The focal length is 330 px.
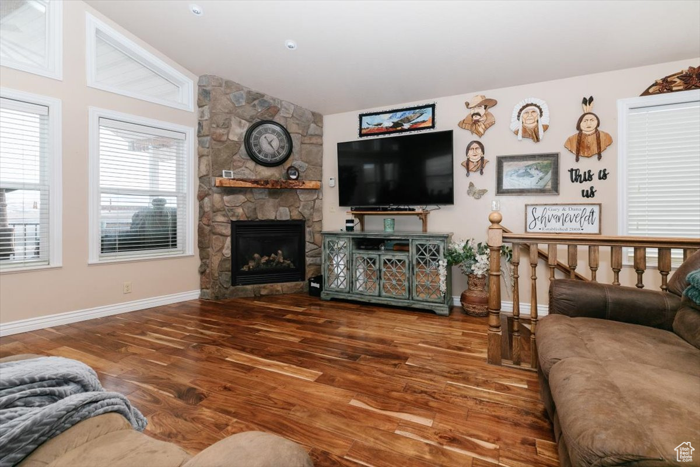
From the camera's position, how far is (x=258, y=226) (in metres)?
4.23

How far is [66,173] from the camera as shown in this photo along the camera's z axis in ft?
10.2

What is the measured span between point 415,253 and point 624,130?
234 cm

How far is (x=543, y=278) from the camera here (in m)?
3.51

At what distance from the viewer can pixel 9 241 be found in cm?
289

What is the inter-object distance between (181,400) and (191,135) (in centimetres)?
319

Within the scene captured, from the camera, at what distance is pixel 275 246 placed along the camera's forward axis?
4359 mm

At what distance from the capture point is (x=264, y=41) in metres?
3.32

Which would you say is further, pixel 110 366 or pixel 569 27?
pixel 569 27

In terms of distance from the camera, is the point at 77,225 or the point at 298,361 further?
the point at 77,225

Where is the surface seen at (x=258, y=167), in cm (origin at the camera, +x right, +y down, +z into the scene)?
(-118, -86, 422)

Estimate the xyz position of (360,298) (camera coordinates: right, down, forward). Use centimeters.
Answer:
(13, 76, 386)

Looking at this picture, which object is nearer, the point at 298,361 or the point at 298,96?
the point at 298,361

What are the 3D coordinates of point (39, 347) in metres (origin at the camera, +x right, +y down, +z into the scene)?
(-2.40, 0.88, 2.52)

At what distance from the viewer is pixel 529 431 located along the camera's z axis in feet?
5.02

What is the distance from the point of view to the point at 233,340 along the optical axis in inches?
105

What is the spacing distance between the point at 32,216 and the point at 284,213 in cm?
247

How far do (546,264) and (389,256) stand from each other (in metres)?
1.70

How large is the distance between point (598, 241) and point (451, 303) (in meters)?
1.99

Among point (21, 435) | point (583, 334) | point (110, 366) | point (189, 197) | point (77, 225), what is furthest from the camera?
point (189, 197)

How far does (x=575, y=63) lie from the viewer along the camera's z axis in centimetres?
312

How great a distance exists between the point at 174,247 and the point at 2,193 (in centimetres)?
154

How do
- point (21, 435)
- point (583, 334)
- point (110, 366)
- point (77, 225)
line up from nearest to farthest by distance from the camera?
point (21, 435), point (583, 334), point (110, 366), point (77, 225)
